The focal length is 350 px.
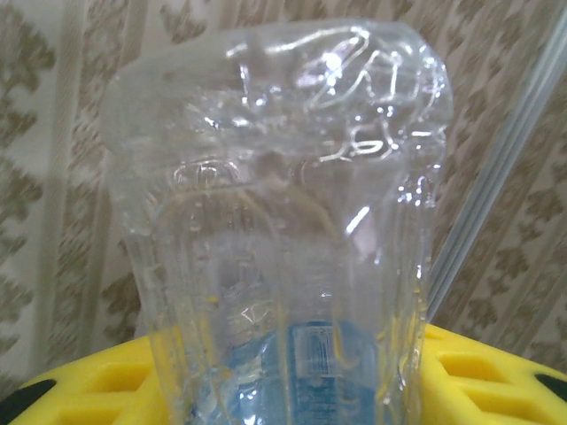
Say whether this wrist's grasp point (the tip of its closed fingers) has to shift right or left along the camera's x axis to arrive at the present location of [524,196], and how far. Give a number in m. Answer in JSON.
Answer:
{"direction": "right", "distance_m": 0.506}

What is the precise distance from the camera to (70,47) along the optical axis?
323 mm

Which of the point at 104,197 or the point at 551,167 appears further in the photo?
the point at 551,167

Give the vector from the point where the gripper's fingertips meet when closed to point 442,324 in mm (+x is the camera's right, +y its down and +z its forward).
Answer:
(387, 244, 761)

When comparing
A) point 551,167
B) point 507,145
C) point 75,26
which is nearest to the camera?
point 75,26

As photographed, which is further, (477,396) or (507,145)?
(507,145)

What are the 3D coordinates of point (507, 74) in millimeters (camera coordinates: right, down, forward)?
(435, -273, 673)

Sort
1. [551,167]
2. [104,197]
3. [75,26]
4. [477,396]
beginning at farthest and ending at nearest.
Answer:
[551,167] → [104,197] → [75,26] → [477,396]

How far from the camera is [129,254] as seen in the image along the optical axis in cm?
43.8

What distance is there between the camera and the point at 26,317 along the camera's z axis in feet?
1.340

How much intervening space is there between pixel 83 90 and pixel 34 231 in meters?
0.163

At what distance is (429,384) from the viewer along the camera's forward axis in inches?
2.42

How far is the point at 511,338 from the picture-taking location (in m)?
0.728

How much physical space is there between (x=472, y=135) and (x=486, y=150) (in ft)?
0.264

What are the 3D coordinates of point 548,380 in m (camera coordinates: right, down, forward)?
(0.047, 0.030, 0.061)

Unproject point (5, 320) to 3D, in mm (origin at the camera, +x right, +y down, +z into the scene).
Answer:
(-327, 125, 398)

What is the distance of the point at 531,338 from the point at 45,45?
36.09 inches

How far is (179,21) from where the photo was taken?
0.359m

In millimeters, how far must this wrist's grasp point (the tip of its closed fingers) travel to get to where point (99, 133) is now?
360

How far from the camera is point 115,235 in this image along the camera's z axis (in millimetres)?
421

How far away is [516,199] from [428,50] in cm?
42.0

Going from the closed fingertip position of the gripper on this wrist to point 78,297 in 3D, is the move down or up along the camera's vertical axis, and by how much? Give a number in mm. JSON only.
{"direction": "down", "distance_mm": 73}

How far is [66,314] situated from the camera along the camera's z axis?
0.432 meters

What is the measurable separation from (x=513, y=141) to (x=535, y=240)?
0.709 ft

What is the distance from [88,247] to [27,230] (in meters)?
0.063

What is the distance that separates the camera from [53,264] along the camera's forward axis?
0.399 metres

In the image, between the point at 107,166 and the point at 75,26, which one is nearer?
the point at 75,26
